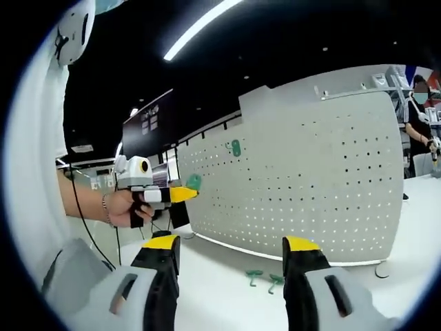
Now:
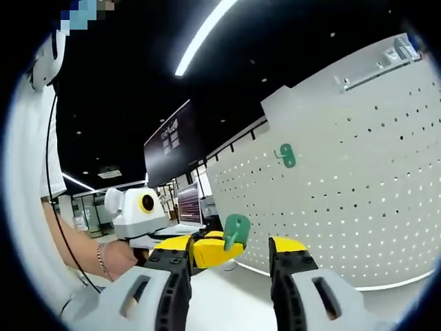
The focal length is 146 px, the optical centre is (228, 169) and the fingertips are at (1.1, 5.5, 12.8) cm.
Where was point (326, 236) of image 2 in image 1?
[278, 220]
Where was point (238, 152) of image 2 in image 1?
[208, 139]
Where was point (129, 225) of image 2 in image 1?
[133, 177]
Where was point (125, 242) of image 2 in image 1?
[127, 189]
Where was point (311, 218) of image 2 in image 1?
[265, 204]
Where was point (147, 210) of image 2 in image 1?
[143, 171]
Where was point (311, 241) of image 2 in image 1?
[265, 223]
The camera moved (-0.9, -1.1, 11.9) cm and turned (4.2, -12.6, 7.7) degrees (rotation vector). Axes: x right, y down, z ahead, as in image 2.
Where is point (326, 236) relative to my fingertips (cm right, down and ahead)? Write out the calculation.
In image 1: (278, 220)
Lens distortion: too large to triangulate
Depth ~ 20.2 cm
Right of the camera ~ 17.8 cm
Down from the camera ~ 12.3 cm
From the fingertips = (right, down, depth) - fingertips = (17.8, 12.3, 20.2) - (1.1, 5.5, 12.8) = (16.7, 6.8, 7.4) cm
Between the fingers? no
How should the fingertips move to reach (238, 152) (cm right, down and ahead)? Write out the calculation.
In image 1: (208, 139)
Lens distortion: small
With the camera's turn undone = (208, 139) rotated by (-4.2, 12.6, -7.7) degrees = (237, 151)
Parallax in x = 237 - 238 = -1 px, too small to triangulate
Depth ~ 36.0 cm
Right of the camera ~ 2.5 cm
Down from the camera ~ -4.4 cm
From the fingertips = (right, down, depth) - fingertips = (2.5, -4.4, 36.0) - (1.1, 5.5, 12.8) = (1.4, -9.9, 23.2) cm
Between the fingers? no
